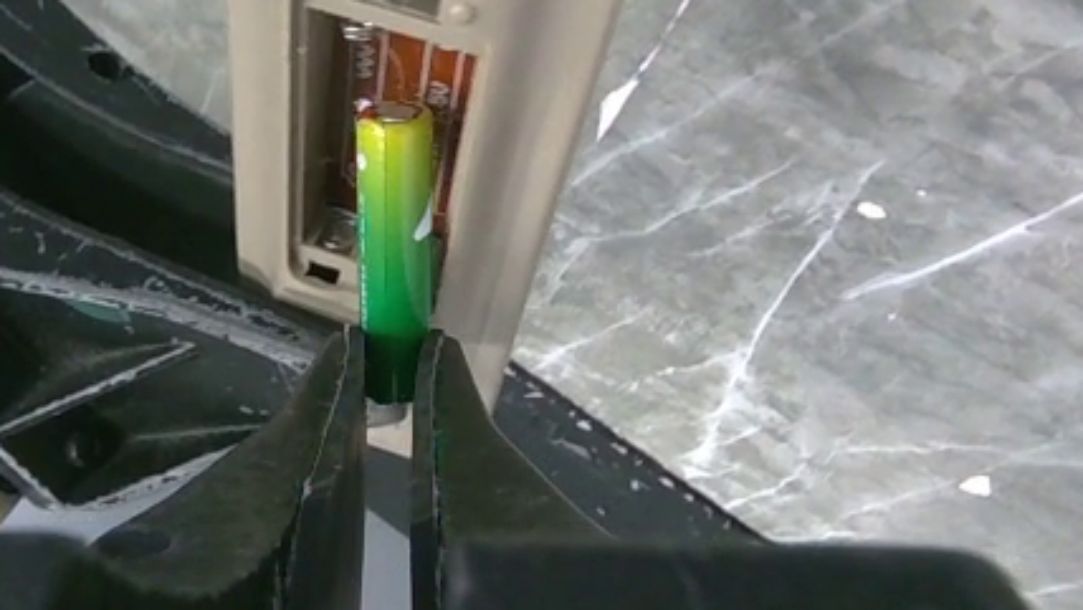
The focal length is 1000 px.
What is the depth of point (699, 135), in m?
0.33
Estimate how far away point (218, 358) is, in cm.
16.7
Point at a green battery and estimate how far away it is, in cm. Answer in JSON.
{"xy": [393, 130], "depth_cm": 12.5}
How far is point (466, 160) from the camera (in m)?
0.13
